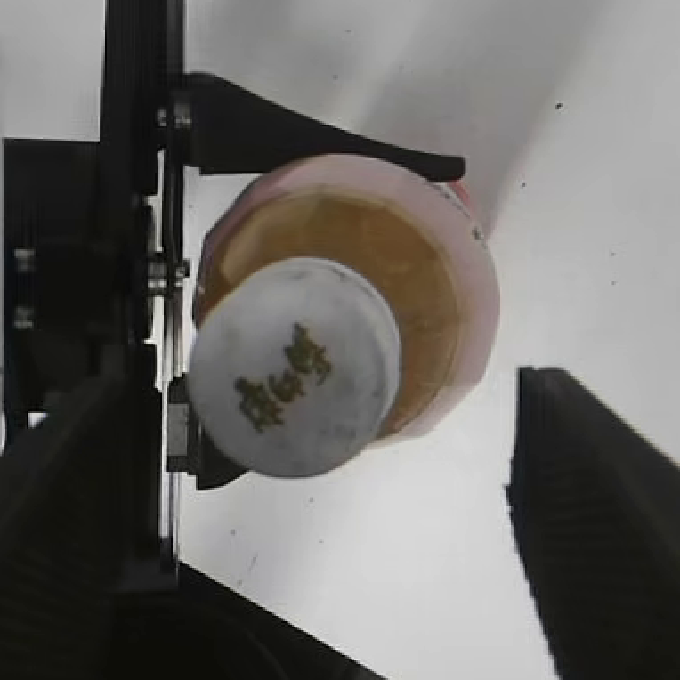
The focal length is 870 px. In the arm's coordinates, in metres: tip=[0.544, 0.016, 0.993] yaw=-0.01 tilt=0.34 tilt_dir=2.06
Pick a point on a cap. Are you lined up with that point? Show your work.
Cap: at (292, 367)
Going straight down, the gripper lands at: (323, 437)
Offset right in the image ≈ 0.000 m
Offset up in the image ≈ 0.015 m
Image right, in the arm's axes = (cos(yaw), sin(yaw)) = (cos(-0.01), sin(-0.01)) = (1.000, -0.010)
Image up, in the arm's axes = (-sin(yaw), cos(yaw)) = (0.010, 1.000)
Move = offset right · image right + offset up · image up = 0.000 · (1.000, -0.010) + 0.015 · (0.010, 1.000) = (0.000, 0.015) m
Goal = tip + move = (0.544, 0.016) + (0.000, 0.015) = (0.544, 0.031) m
Distance to move = √(0.000² + 0.015²) = 0.015 m
Lined up (within 0.02 m)? 0.015 < 0.02, so yes
